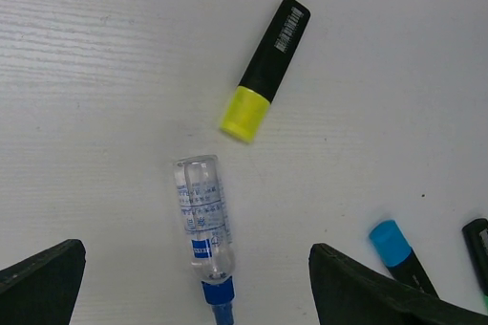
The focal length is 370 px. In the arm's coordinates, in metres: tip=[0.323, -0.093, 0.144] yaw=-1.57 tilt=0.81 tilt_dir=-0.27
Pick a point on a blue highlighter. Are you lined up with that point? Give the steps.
Blue highlighter: pixel (397, 255)
Going straight down, the gripper lands at: (153, 211)
Offset right in the image ≈ 0.201 m
Offset up in the image ≈ -0.041 m
Image right, in the arm's axes = (cos(yaw), sin(yaw)) = (cos(-1.57), sin(-1.57)) = (0.001, -1.000)
Image up, in the arm's axes = (-sin(yaw), cos(yaw)) = (1.000, 0.001)
Move = offset right × image right + offset up × image up = 0.201 × (0.001, -1.000) + (-0.041) × (1.000, 0.001) = (-0.041, -0.201) m
Goal = tip + move = (0.323, -0.093) + (-0.041, -0.201) = (0.282, -0.294) m
Distance to move = √((-0.041)² + (-0.201)²) = 0.205 m
Lined up (within 0.02 m)? 0.205 ≥ 0.02, so no
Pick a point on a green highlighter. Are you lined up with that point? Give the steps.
Green highlighter: pixel (486, 258)
Going straight down, the gripper lands at: (153, 211)
Offset right in the image ≈ 0.299 m
Offset up in the image ≈ -0.049 m
Image right, in the arm's axes = (cos(yaw), sin(yaw)) = (cos(-1.57), sin(-1.57)) = (0.001, -1.000)
Image up, in the arm's axes = (-sin(yaw), cos(yaw)) = (1.000, 0.001)
Move = offset right × image right + offset up × image up = 0.299 × (0.001, -1.000) + (-0.049) × (1.000, 0.001) = (-0.049, -0.299) m
Goal = tip + move = (0.323, -0.093) + (-0.049, -0.299) = (0.274, -0.392) m
Distance to move = √((-0.049)² + (-0.299)²) = 0.303 m
Lined up (within 0.02 m)? 0.303 ≥ 0.02, so no
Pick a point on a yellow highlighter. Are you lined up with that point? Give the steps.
Yellow highlighter: pixel (267, 66)
Going straight down, the gripper lands at: (153, 211)
Offset right in the image ≈ 0.078 m
Offset up in the image ≈ 0.102 m
Image right, in the arm's axes = (cos(yaw), sin(yaw)) = (cos(-1.57), sin(-1.57)) = (0.001, -1.000)
Image up, in the arm's axes = (-sin(yaw), cos(yaw)) = (1.000, 0.001)
Move = offset right × image right + offset up × image up = 0.078 × (0.001, -1.000) + 0.102 × (1.000, 0.001) = (0.102, -0.078) m
Goal = tip + move = (0.323, -0.093) + (0.102, -0.078) = (0.425, -0.171) m
Distance to move = √(0.102² + (-0.078)²) = 0.128 m
Lined up (within 0.02 m)? 0.128 ≥ 0.02, so no
